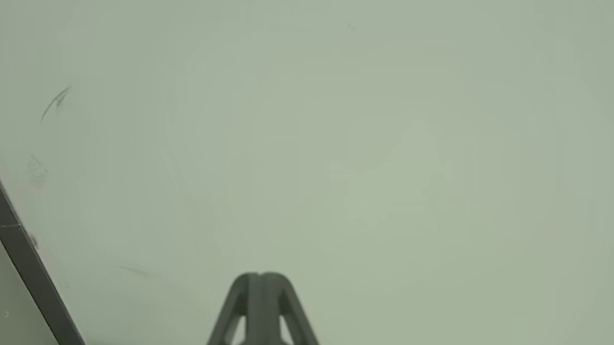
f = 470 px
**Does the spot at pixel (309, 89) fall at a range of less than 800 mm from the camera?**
yes

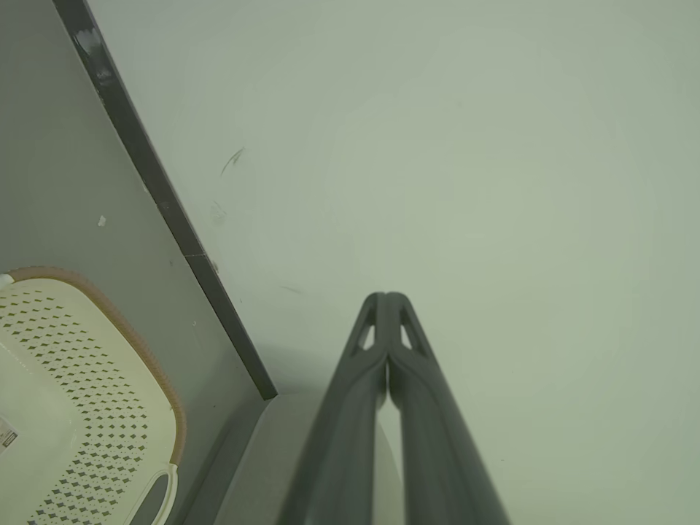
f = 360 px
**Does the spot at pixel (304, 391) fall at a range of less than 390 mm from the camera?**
no

